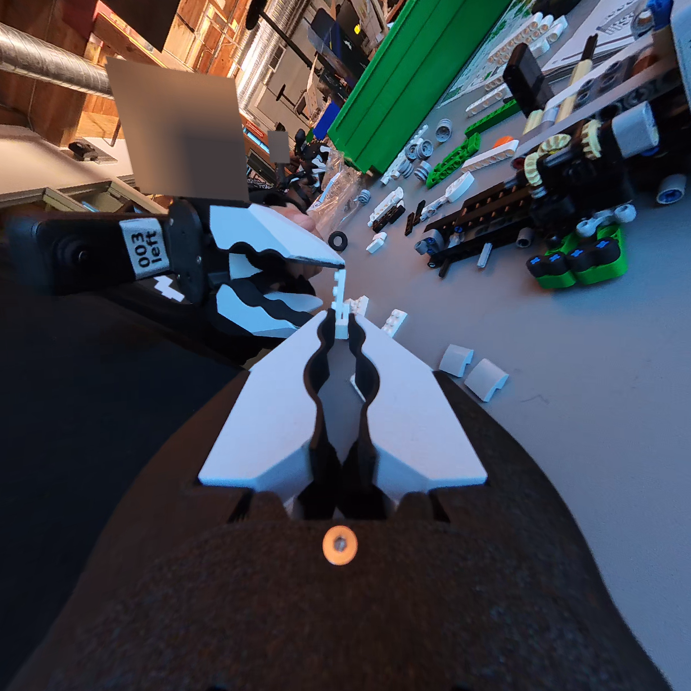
Tell me: the point at column 64, row 89 or the point at column 371, row 285, which is nearer the camera?
[a] the point at column 64, row 89 [b] the point at column 371, row 285
b
Which is at a greater distance from the camera, the point at column 497, row 1 or the point at column 99, row 478?
[a] the point at column 99, row 478 [b] the point at column 497, row 1
b
Depth estimate for the point at column 156, row 415, please.
[a] 5.7 inches [b] 10.4 inches
b
The point at column 412, row 113 — depth?
[a] 17.4 inches [b] 25.2 inches [c] 12.1 inches [d] 8.3 inches
a
Find the distance between the point at column 357, row 76 and the camera.
[a] 11.2 inches [b] 22.6 inches [c] 45.9 inches
c
Now find how far the point at column 357, row 76 is from the point at column 412, row 113.
[a] 61.5 inches [b] 26.6 inches [c] 93.6 inches [d] 40.4 inches
d
Find the distance between the point at column 371, row 285 and the point at column 64, row 89.
[a] 291.6 inches [b] 776.5 inches [c] 475.9 inches [d] 178.7 inches
d
